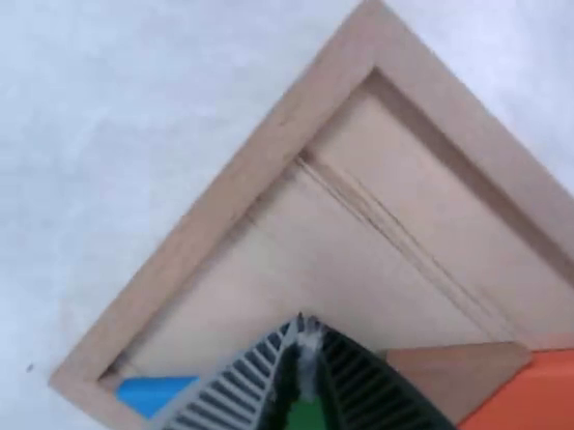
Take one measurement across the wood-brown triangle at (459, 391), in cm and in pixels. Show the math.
Actual size ≈ 2.1 cm
Edges: (456, 345), (461, 420)
Size in the image = √((461 - 456)² + (420 - 345)²) = 75 px
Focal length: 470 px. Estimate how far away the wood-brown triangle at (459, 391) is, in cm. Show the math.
Depth = focal length × actual size / size in the image = 470 × 2.1 / 75 = 13.2 cm
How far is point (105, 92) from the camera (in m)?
0.11
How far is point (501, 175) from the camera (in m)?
0.11
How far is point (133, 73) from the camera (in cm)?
10.5
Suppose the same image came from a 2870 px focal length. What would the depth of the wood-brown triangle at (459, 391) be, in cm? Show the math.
Depth = focal length × actual size / size in the image = 2870 × 2.1 / 75 = 80.4 cm
